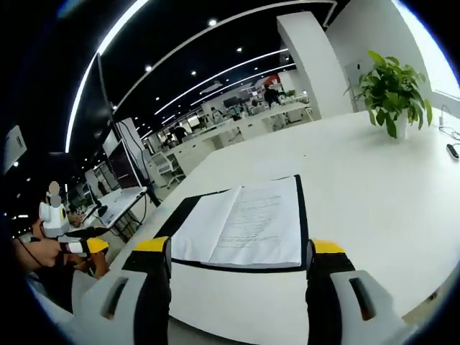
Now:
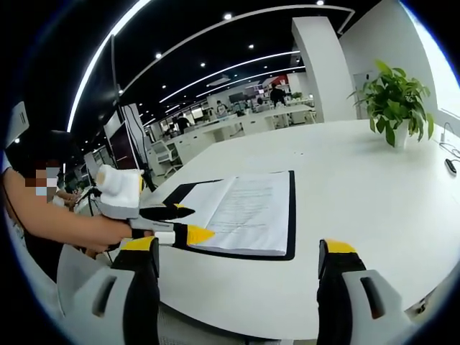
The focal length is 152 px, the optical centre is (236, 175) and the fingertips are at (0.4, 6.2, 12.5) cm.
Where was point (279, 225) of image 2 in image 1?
[291, 236]
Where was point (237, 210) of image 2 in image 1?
[247, 222]
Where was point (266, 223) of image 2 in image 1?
[278, 235]
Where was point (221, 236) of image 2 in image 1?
[233, 251]
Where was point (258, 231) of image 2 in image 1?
[271, 244]
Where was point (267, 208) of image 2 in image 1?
[277, 218]
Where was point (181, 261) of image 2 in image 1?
[195, 279]
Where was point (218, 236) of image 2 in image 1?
[231, 252]
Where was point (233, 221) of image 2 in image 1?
[244, 234]
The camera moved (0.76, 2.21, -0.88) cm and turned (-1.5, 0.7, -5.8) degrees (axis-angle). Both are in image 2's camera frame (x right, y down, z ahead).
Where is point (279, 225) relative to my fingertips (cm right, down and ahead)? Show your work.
Match in image 1: (291, 236)
Lens distortion: too large to triangulate
Depth ≈ 27.6 cm
Right of the camera ≈ 8.4 cm
Down from the camera ≈ 9.8 cm
Offset = (right, down, depth) − fingertips = (8.4, 9.8, 27.6) − (0.4, 6.2, 12.5) = (8.0, 3.6, 15.1) cm
Would the fingertips close on that exact spot? no
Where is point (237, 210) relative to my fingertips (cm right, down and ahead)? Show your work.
Match in image 1: (247, 222)
Lens distortion: small
With the camera's turn undone = (247, 222) rotated by (1.5, -0.7, 5.8) degrees = (240, 218)
Disparity in y = 218 − 210 = 8 px, too small to triangulate
Depth ≈ 36.5 cm
Right of the camera ≈ 0.4 cm
Down from the camera ≈ 8.5 cm
Offset = (right, down, depth) − fingertips = (0.4, 8.5, 36.5) − (0.4, 6.2, 12.5) = (0.0, 2.3, 24.0) cm
Would the fingertips close on that exact spot? no
